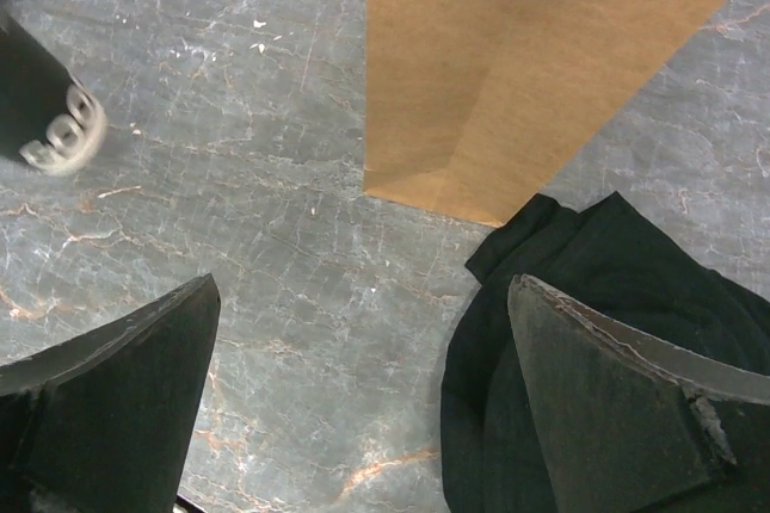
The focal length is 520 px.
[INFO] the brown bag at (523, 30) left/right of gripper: Right.
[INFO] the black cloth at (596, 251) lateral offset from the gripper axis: Right: 17.2 cm.
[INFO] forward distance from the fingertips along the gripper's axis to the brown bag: 11.2 cm.
